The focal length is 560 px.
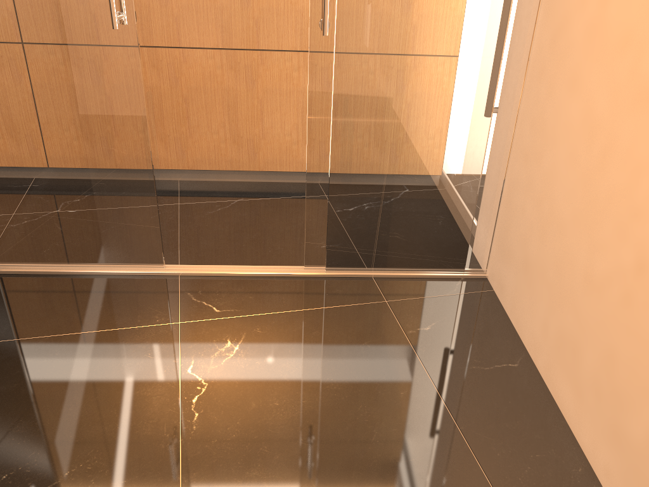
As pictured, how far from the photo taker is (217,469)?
6.18ft

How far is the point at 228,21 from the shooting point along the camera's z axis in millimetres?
3532

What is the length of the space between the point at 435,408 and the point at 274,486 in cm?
69

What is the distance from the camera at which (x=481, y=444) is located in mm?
2016

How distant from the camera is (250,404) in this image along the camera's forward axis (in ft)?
7.04

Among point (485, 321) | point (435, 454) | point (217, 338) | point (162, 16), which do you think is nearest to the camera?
point (435, 454)

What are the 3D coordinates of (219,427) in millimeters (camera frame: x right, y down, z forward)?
(-381, 669, 2044)

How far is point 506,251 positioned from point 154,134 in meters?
2.47

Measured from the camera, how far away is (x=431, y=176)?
275 centimetres

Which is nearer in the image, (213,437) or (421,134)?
(213,437)

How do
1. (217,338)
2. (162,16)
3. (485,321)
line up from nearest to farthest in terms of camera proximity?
1. (217,338)
2. (485,321)
3. (162,16)

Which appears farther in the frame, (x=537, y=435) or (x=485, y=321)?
(x=485, y=321)

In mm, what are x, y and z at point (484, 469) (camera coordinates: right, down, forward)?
(547, 773, 1922)

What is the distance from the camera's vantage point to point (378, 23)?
2400mm

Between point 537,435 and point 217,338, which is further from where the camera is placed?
point 217,338

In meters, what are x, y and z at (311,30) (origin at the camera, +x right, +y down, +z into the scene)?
(-0.06, -0.92, 2.43)

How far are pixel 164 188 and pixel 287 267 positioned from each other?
4.63 feet

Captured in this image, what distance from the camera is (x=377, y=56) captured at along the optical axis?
2.47 meters

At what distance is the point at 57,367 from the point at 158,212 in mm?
880

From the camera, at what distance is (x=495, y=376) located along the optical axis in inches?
92.0

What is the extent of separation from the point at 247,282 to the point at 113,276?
0.70 m

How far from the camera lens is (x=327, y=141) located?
2674 millimetres

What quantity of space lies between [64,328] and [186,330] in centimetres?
54
